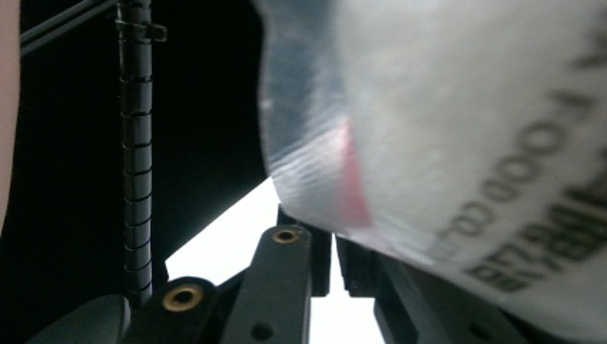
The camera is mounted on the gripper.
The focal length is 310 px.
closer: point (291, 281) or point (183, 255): Point (291, 281).
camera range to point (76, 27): 73 cm.
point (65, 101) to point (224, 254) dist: 66 cm.
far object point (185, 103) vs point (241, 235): Point (185, 103).
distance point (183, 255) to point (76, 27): 67 cm.
